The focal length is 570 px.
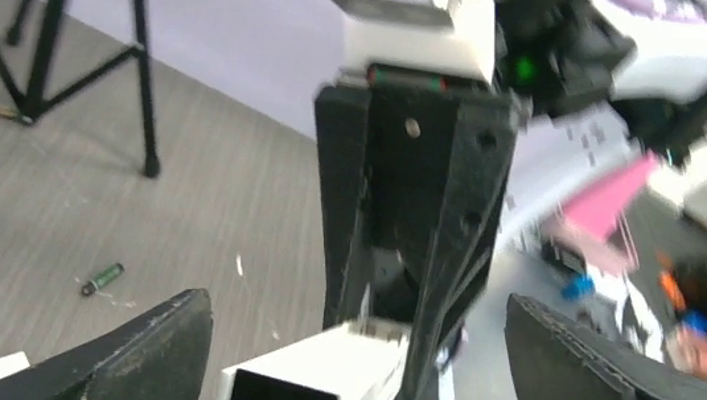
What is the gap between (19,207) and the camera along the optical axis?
1.749 feet

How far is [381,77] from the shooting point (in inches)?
8.77

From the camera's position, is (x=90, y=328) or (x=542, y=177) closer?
(x=90, y=328)

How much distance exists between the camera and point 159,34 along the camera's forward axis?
79.2 centimetres

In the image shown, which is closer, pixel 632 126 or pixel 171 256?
pixel 632 126

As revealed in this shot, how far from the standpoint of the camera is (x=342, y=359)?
157 mm

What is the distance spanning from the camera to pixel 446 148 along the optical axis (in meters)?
0.23

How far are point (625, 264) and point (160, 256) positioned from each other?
0.82 meters

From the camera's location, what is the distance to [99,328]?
1.629ft

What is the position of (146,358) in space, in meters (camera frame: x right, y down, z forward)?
(-0.039, 0.030, 0.106)

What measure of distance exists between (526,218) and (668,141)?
144 mm

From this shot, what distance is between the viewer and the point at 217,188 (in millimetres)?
687

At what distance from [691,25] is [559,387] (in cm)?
43.0

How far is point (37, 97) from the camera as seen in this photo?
58.0 cm

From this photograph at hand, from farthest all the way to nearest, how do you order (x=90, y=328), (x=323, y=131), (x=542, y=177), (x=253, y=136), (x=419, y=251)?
(x=253, y=136) > (x=542, y=177) > (x=90, y=328) > (x=419, y=251) > (x=323, y=131)

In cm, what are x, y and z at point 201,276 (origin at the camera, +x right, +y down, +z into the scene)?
(-15.6, 7.9, 58.8)

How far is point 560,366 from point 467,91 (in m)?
0.13

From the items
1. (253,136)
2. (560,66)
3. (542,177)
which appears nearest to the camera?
(560,66)

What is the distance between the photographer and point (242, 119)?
2.631 feet

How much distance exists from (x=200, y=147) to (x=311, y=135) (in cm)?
19.7

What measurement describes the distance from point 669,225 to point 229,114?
384.8 cm

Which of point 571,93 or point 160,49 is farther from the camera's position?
point 160,49

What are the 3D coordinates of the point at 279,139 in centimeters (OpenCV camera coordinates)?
(-10.4, -8.5, 81.7)
